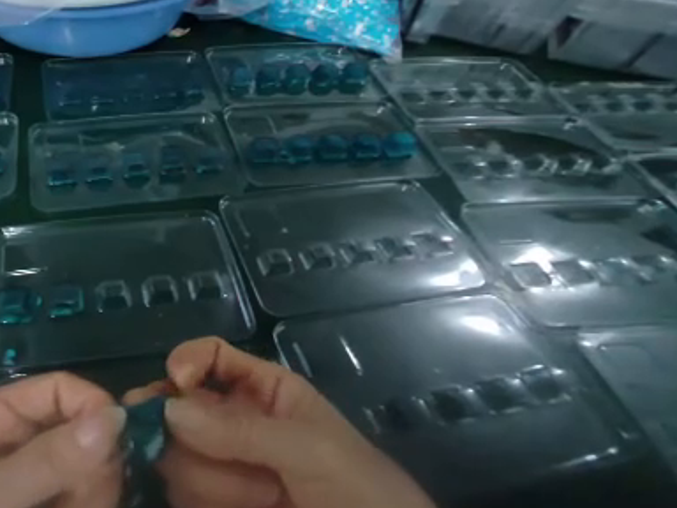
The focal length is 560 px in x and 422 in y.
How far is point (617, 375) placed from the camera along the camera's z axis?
0.406 meters

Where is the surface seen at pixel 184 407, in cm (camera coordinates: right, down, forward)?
(-5.6, 7.2, 22.8)

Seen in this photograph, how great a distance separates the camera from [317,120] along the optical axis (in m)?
0.471

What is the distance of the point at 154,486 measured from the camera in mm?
233

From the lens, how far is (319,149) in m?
0.447

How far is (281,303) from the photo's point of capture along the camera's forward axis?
360 millimetres

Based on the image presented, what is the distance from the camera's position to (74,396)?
0.747 feet

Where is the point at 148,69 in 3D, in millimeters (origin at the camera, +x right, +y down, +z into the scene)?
(-163, -215, 461)

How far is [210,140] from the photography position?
0.427 meters

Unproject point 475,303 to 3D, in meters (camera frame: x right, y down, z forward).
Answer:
(0.075, 0.032, 0.400)

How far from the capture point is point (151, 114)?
42.8 centimetres

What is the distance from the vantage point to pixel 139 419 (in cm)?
22.6
